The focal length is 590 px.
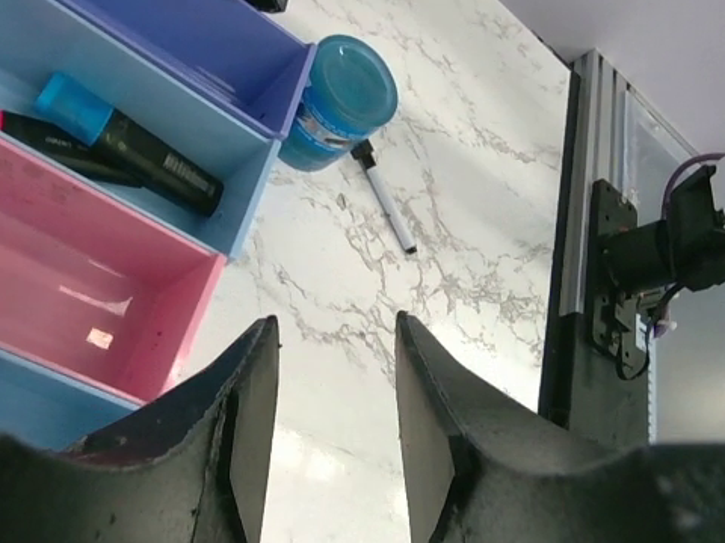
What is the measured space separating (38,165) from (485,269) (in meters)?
0.357

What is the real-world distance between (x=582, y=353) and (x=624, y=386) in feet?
0.212

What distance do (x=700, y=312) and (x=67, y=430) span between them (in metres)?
0.701

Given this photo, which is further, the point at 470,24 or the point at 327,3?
the point at 470,24

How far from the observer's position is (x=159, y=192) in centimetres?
32.4

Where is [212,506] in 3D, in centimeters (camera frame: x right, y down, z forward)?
(-1.9, 2.9, 7.4)

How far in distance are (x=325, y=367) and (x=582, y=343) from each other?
281mm

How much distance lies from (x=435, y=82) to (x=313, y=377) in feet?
0.990

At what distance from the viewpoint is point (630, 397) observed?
1.869ft

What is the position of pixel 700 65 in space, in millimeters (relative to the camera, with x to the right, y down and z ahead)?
(420, -257, 740)

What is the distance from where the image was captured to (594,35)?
2.409 ft

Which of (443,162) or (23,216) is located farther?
(443,162)

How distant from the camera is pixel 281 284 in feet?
1.225

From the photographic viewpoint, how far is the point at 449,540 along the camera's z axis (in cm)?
7.5

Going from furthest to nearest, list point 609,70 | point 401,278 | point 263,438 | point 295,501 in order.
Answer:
point 609,70 > point 401,278 > point 295,501 > point 263,438

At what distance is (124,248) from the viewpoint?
0.916ft

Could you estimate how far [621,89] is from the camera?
761 mm

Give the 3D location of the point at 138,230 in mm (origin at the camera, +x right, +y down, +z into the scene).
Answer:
(-101, -19, 261)

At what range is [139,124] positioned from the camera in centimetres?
31.0

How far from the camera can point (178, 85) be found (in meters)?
0.282

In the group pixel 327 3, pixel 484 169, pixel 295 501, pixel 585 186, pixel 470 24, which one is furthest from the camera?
pixel 585 186

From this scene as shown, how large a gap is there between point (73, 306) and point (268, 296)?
4.47 inches

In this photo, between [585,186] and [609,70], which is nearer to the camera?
[585,186]
